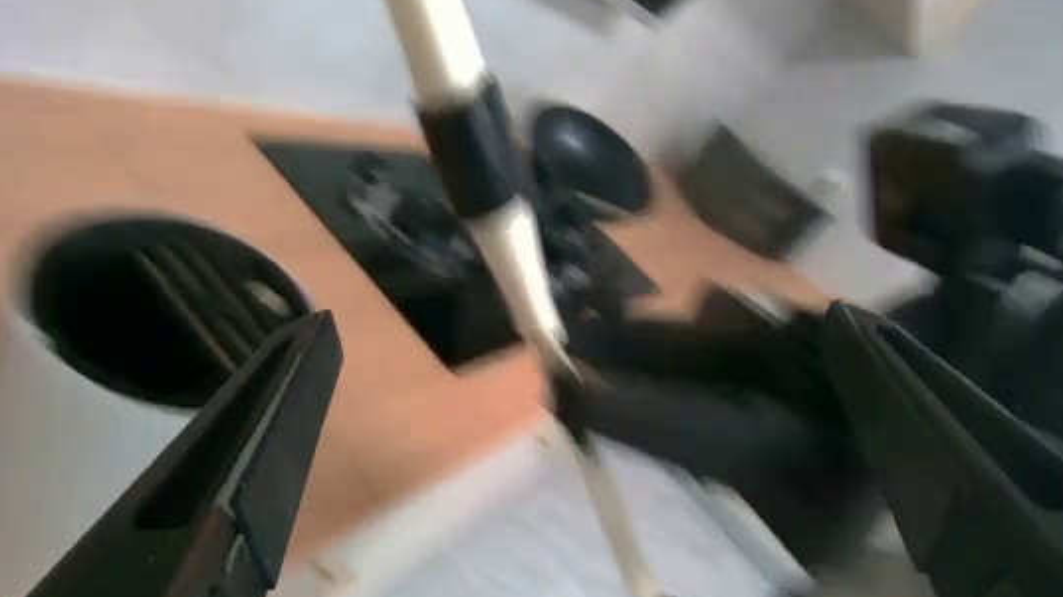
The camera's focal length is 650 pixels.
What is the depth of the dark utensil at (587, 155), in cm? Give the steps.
Physical size: about 23.6 cm
Opposite edges: (532, 137), (647, 175)
Apparent size = sqrt((647 - 532)^2 + (175 - 137)^2) = 121 px
Depth = focal length * physical size / apparent size = 650 * 23.6 / 121 = 126.8 cm
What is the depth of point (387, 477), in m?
0.563
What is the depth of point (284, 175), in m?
0.790
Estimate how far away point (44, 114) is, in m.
0.611
